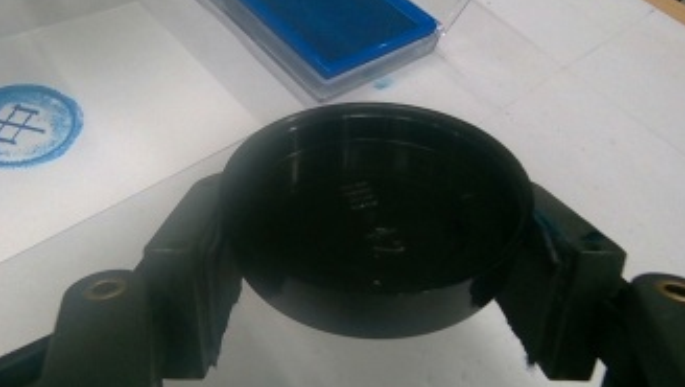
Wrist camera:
Prompt: How much more depth does pixel <508, 335> have than the round black cap at <374, 224>? Measure in centimetres. Digits only.
Response: 6.3

Prompt: Which one's nearer, pixel <53, 153> or pixel <660, 189>?
Response: pixel <53, 153>

Prompt: Depth of pixel <552, 13> from the viewer? Measure in centimetres. Digits only.
Response: 31.6

Prompt: How far back is pixel <460, 19> relative to pixel <303, 5>, as seen by the camera? Measure in centimetres. Digits only.
Response: 5.3

Prompt: What's the straight distance from the round black cap at <374, 224> over to pixel <660, 189>? Measure in centimetres. Digits only.
Response: 20.0

Prompt: Depth estimate for pixel <569, 126>, please. Measure in centimetres. Digits only.
Response: 24.4

